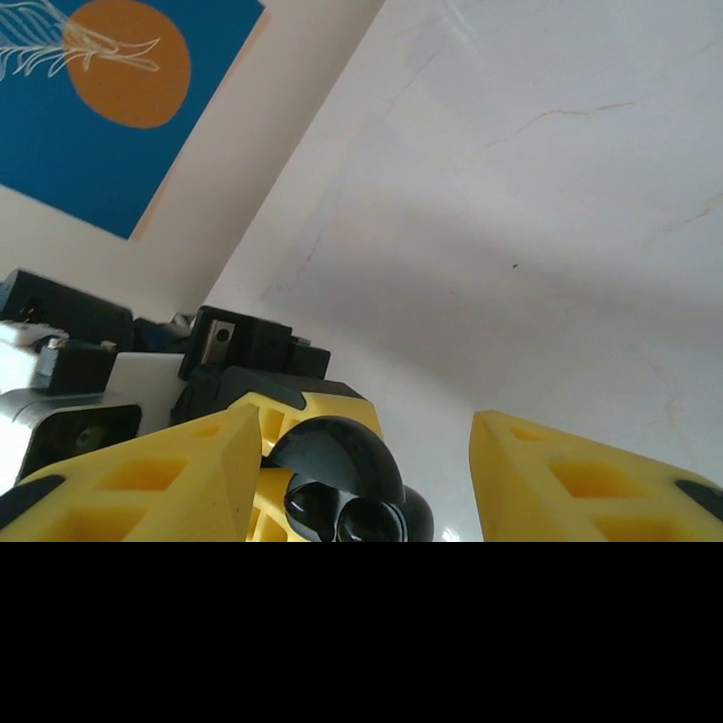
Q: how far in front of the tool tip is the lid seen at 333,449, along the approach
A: Still 1.9 cm.
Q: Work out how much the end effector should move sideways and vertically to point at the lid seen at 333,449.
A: 0.9 cm left and 2.8 cm down should do it.
